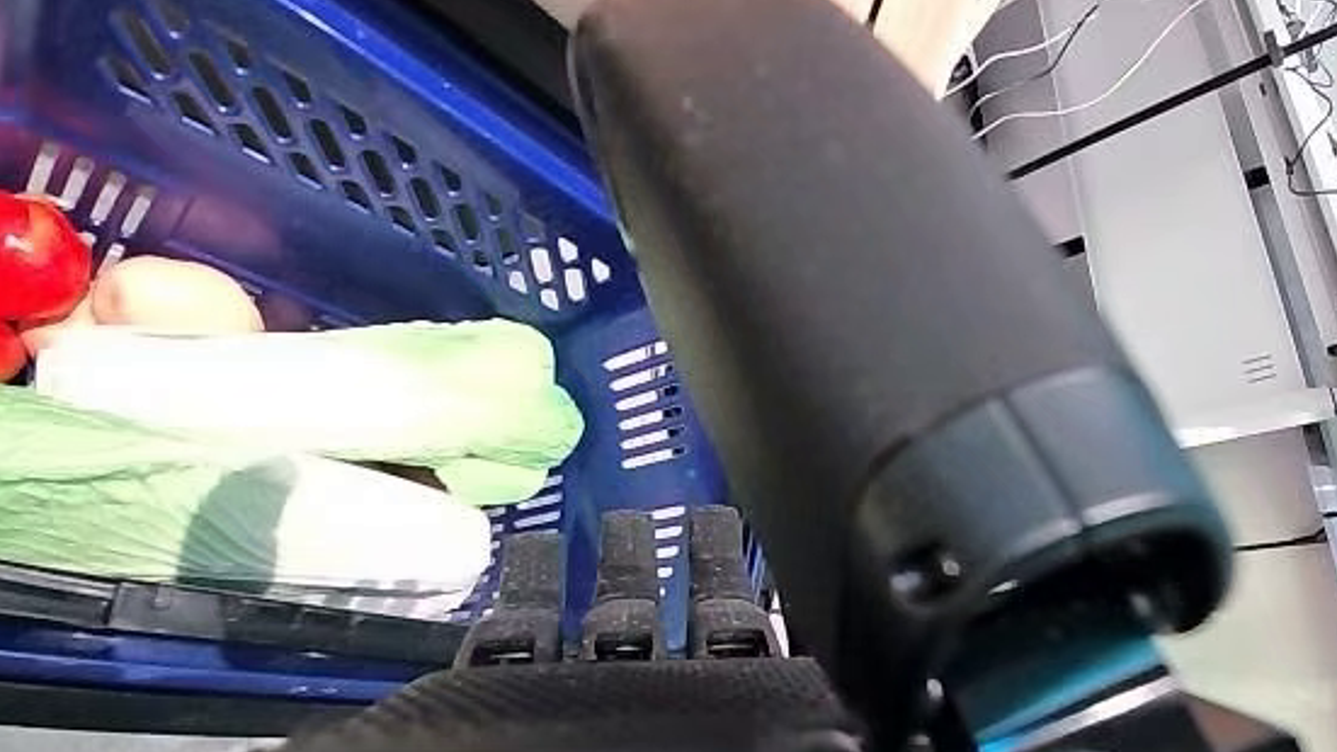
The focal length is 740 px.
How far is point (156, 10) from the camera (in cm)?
32.2
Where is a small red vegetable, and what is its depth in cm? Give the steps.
Pixel: (3, 253)
Edge pixels: (13, 195), (13, 321)
Apparent size = 321 − 195 = 126 px
Real size ≈ 6.9 cm
Distance = focal length × real size ÷ apparent size = 740 × 6.9 ÷ 126 = 40.5 cm
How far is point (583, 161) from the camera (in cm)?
43.9
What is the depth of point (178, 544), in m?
0.412
